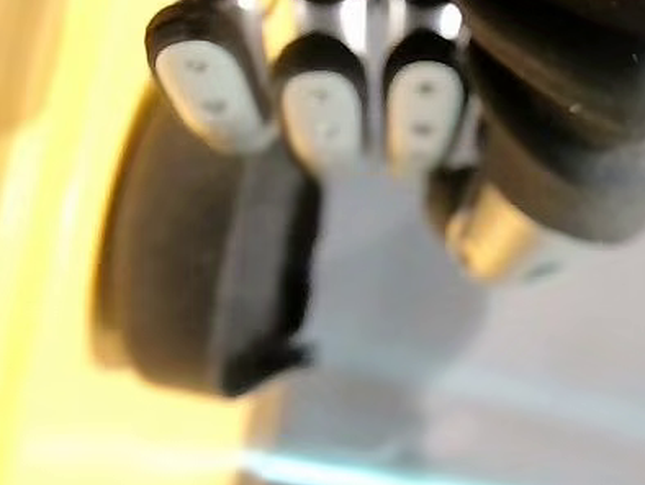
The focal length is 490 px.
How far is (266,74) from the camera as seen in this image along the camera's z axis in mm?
103

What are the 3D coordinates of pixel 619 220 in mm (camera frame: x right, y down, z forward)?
(45, -3, 71)

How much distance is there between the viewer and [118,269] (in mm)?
182

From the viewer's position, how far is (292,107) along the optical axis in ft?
0.339

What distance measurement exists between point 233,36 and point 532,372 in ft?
2.131

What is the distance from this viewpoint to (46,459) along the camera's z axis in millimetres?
181

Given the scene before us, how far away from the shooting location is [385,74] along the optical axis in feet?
0.315

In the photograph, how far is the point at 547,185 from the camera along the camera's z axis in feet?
0.224

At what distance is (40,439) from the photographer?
17.4 centimetres

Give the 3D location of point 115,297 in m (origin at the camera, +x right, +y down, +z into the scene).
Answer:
(-0.076, 0.020, 0.190)

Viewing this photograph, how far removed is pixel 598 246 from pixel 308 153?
6.4 cm

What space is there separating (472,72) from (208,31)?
0.049 meters

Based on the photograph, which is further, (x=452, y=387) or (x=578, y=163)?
(x=452, y=387)

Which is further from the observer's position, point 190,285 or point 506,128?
point 190,285

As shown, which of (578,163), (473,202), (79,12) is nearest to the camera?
(578,163)

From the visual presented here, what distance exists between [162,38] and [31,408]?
0.130 metres

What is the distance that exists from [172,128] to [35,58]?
53 millimetres

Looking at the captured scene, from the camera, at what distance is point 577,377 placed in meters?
0.627

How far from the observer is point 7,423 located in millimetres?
155

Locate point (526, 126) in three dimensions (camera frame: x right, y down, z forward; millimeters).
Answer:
(28, -16, 65)

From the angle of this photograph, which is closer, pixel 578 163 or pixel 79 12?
pixel 578 163

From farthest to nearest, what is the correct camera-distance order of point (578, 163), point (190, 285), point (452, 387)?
point (452, 387) → point (190, 285) → point (578, 163)
